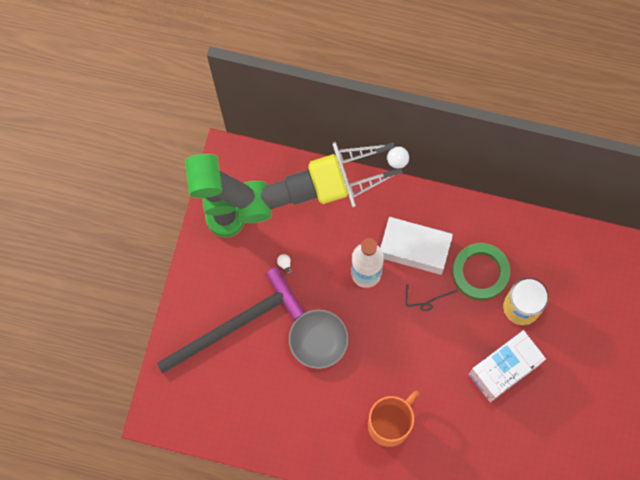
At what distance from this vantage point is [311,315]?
8.410ft

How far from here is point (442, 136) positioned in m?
2.626

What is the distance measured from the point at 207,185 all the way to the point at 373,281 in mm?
437

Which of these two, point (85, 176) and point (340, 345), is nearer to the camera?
point (340, 345)

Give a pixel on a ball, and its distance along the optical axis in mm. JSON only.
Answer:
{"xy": [398, 157], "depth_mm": 2372}

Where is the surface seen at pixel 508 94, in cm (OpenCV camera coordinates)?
(49.5, -38.2, 339.4)

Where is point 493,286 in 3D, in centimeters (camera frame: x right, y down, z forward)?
(34.5, 9.2, 256.8)

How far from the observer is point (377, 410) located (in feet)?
8.305

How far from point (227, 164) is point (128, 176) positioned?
757 millimetres

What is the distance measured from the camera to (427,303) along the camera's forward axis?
2.581 metres

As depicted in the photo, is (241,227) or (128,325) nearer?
(241,227)

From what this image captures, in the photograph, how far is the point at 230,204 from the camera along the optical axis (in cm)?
243.0

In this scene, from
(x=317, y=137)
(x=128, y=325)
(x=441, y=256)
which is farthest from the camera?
(x=128, y=325)

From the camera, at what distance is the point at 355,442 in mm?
2521

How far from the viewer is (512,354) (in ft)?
8.127

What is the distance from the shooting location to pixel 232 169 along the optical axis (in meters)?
2.659

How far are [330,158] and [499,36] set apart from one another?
1.217 metres

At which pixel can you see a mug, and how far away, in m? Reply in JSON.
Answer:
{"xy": [391, 420], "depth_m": 2.526}

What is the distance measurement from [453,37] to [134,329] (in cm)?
113.6
